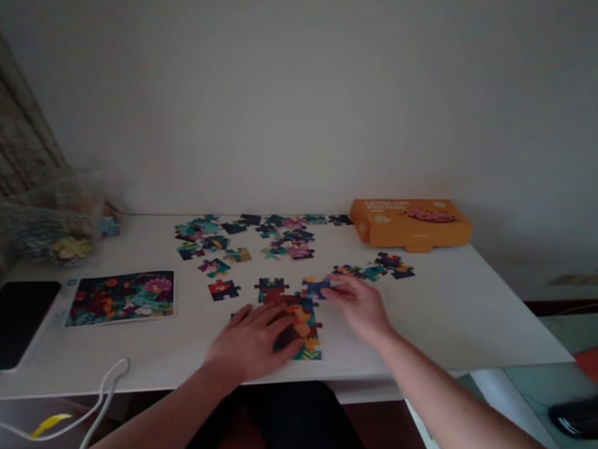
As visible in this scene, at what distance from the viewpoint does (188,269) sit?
1.789 feet

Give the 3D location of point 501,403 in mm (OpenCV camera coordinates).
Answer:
(438, 517, 654)

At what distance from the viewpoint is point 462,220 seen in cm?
69.5

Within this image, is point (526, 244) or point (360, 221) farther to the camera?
point (526, 244)

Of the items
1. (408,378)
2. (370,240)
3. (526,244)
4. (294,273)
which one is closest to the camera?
(408,378)

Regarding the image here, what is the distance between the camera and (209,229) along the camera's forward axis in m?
0.648

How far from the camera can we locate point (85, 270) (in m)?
0.509

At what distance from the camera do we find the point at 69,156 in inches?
24.71

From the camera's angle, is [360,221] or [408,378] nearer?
[408,378]

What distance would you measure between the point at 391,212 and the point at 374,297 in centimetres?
29.8

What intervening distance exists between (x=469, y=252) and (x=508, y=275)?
705 mm

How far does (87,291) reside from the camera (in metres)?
0.481

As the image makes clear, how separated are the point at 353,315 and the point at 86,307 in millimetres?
417

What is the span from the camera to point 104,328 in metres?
0.427

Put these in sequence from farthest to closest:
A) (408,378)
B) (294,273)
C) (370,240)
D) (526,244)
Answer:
(526,244)
(370,240)
(294,273)
(408,378)

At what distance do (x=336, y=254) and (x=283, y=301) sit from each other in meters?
0.186

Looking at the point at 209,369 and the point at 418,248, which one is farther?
the point at 418,248

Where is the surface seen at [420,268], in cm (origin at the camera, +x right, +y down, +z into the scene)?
(23.8, 11.8, 62.1)

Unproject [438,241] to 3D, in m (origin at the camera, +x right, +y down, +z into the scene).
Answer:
(0.294, 0.051, 0.680)

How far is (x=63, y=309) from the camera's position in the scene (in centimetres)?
44.3

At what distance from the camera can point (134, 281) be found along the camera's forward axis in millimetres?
506

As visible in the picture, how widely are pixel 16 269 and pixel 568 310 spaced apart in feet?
5.519

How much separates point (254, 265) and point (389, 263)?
0.267 metres
